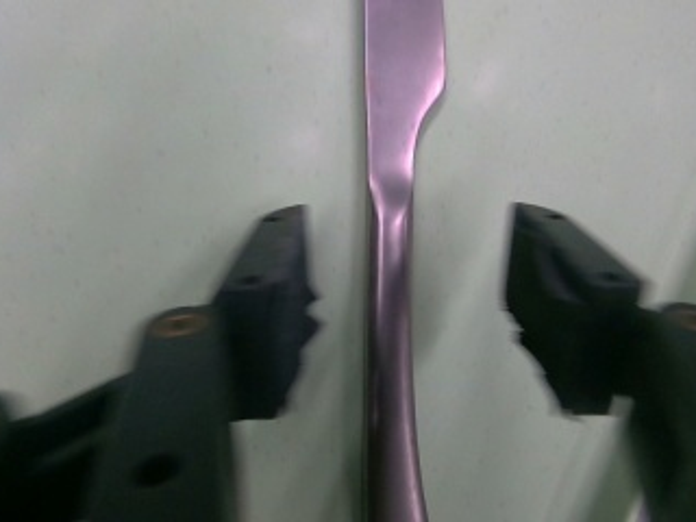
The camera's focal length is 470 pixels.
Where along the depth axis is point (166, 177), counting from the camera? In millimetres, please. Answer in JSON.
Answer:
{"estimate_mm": 107}
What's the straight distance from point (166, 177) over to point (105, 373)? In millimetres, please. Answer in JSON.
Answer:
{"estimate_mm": 44}
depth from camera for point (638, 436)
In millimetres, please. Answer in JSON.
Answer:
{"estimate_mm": 66}
